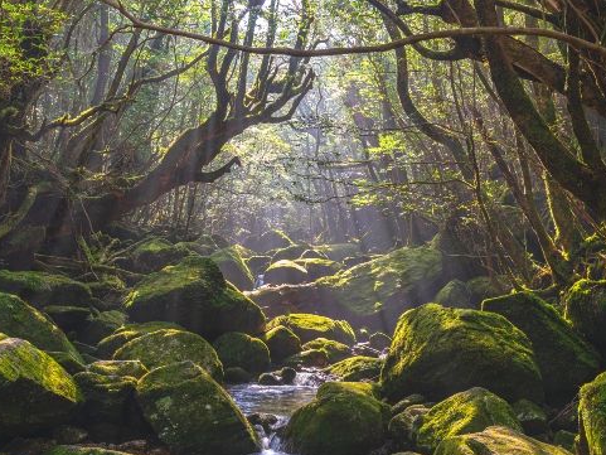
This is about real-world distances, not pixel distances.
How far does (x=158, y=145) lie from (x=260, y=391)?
609 inches

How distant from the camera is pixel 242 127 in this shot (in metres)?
19.1

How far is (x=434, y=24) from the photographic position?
15717 millimetres

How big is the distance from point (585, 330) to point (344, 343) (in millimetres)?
9312

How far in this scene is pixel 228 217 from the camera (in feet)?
160

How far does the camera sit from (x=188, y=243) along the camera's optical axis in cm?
2701

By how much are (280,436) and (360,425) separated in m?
1.33

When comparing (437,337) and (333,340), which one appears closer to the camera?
(437,337)

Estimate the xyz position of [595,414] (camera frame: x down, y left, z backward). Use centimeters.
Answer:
(160, -251, -565)

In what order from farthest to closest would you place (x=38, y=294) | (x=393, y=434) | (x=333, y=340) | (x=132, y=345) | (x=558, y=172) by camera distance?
(x=333, y=340)
(x=38, y=294)
(x=132, y=345)
(x=393, y=434)
(x=558, y=172)

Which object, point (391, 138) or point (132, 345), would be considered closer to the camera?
point (132, 345)

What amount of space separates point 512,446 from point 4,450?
5797 mm

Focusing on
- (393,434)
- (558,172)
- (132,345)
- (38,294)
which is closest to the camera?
(558,172)

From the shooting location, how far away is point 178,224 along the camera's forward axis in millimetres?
28108

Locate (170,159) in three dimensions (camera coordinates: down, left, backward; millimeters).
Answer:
(-1967, 3828, -18807)

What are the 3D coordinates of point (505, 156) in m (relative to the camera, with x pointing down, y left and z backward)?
(-1.78, -5.13, -16.61)

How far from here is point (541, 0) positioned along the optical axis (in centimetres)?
673

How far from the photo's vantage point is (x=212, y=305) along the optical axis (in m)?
15.4

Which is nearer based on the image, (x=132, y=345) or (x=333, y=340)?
(x=132, y=345)

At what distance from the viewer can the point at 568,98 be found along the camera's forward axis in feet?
22.9

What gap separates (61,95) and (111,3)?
85.6ft

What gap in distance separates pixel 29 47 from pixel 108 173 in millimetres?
4253

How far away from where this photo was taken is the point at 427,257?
2266cm
